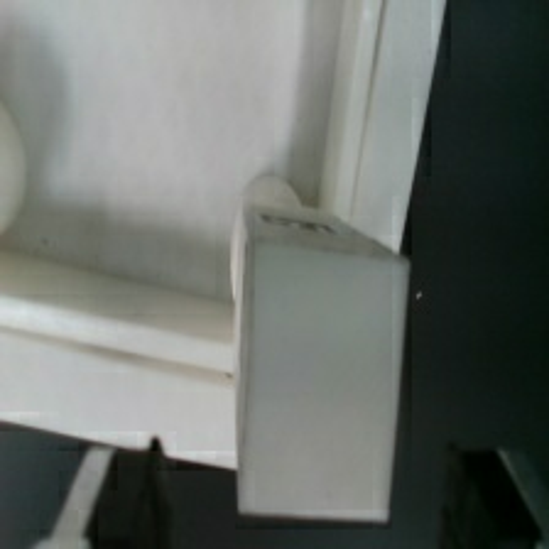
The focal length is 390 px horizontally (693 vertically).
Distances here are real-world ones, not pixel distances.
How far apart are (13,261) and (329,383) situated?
0.137 meters

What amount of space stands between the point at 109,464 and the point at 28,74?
0.363 feet

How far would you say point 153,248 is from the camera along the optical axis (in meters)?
0.162

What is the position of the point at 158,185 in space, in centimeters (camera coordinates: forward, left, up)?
(15.7, 4.9, 1.9)

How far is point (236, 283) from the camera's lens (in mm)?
135

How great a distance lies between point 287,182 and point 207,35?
0.046 metres

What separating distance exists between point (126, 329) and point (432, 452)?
0.509 ft

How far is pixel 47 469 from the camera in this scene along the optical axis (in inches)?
6.96

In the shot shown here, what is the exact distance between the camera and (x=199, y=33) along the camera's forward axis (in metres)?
0.149

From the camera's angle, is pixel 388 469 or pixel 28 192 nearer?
pixel 388 469

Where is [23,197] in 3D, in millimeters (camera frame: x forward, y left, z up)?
(152, 100, 16)

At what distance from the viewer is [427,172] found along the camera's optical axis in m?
0.175

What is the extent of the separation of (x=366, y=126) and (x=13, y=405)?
0.141 metres

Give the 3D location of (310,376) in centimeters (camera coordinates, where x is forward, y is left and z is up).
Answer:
(7.6, -0.6, -1.2)

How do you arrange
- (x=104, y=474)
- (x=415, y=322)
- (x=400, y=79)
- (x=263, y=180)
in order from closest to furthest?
1. (x=104, y=474)
2. (x=400, y=79)
3. (x=263, y=180)
4. (x=415, y=322)

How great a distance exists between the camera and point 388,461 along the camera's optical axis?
0.265ft

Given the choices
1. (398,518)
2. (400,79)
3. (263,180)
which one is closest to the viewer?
(400,79)

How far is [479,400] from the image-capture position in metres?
0.201

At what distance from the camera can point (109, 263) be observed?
16.1 centimetres

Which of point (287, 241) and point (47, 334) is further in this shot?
point (47, 334)

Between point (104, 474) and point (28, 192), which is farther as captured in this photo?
point (28, 192)

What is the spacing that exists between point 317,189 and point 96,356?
0.094m

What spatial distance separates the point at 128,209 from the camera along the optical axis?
0.517ft
